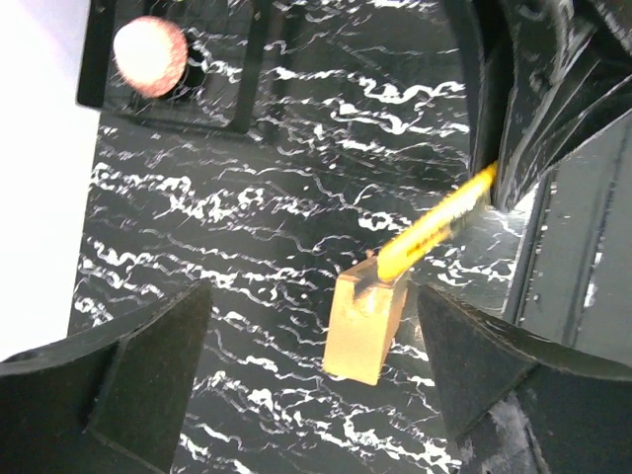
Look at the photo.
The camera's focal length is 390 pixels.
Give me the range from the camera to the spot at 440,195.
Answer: 49.4 centimetres.
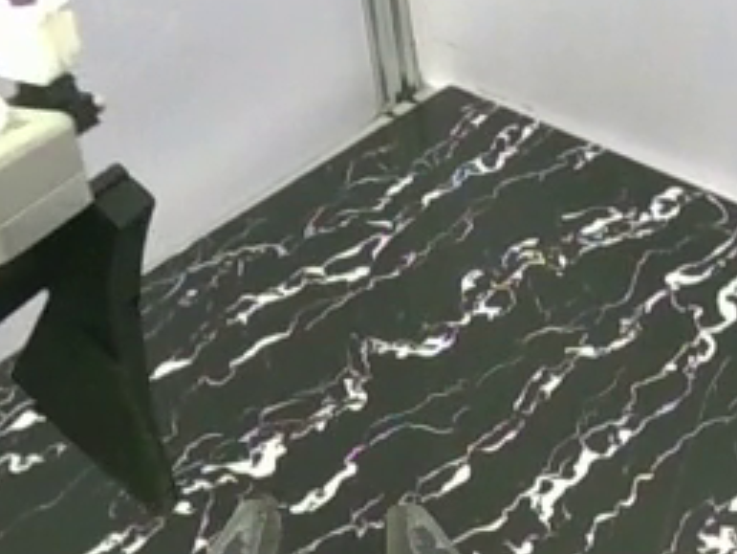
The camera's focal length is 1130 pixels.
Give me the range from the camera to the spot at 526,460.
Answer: 70.3 centimetres.
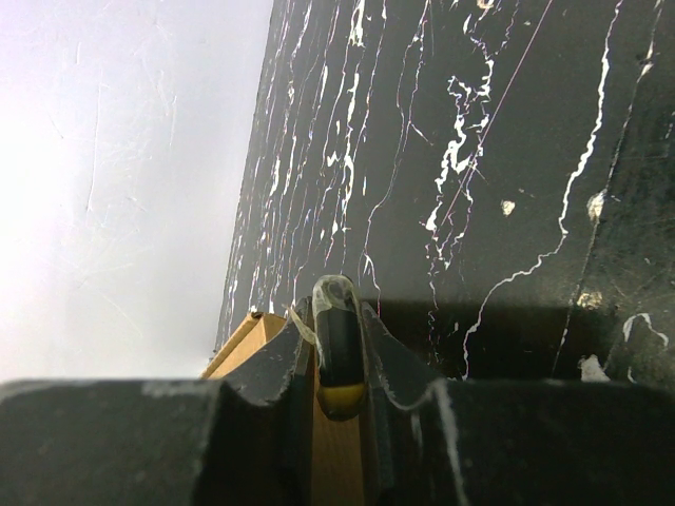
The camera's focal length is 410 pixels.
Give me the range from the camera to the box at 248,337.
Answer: 18.5 centimetres.
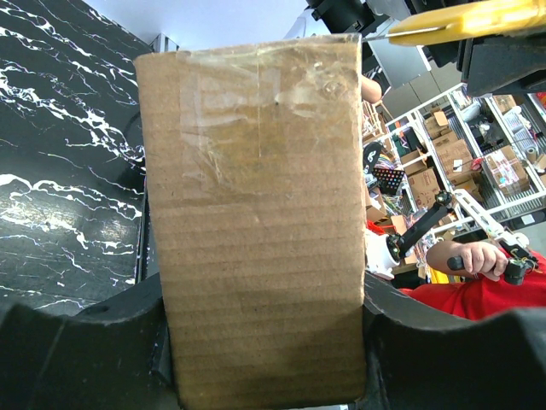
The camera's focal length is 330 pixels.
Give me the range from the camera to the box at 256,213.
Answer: 8.3 centimetres.
